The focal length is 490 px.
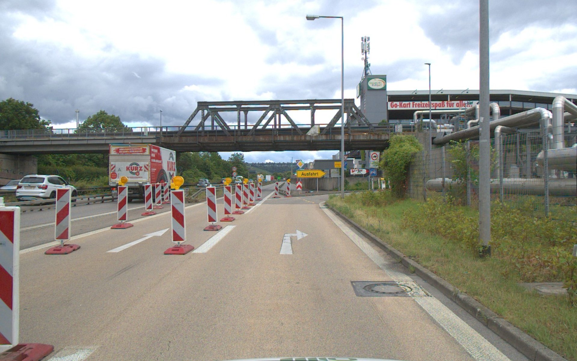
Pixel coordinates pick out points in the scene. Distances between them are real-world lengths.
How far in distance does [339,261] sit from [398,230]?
4368 mm

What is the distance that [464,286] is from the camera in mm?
6470

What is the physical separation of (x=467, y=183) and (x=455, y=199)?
5.88 feet

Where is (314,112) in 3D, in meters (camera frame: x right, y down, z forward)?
(3.14, -9.15, 71.09)

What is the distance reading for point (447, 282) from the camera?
6.80m

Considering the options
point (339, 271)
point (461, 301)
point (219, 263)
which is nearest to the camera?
point (461, 301)

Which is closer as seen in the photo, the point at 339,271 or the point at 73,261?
the point at 339,271

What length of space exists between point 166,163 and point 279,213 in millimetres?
14101

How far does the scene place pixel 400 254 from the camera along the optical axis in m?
9.59

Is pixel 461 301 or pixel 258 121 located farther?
pixel 258 121

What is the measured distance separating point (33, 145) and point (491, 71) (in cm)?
7002

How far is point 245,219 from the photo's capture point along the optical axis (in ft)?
61.9

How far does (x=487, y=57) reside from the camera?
339 inches

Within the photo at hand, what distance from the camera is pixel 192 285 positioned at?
7074 millimetres

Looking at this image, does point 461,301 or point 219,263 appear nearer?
point 461,301

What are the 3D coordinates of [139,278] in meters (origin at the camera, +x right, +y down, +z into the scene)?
(-2.39, 1.49, 7.54)

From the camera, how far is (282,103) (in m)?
65.9

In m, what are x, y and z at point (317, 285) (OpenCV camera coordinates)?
(0.35, 1.50, 7.11)

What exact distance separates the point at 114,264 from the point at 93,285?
1.59m

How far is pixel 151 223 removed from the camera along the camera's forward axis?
1673 cm

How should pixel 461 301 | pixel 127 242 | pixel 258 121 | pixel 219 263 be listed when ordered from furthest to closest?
pixel 258 121, pixel 127 242, pixel 219 263, pixel 461 301

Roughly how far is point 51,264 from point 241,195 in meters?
13.6

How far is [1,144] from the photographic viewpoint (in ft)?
219
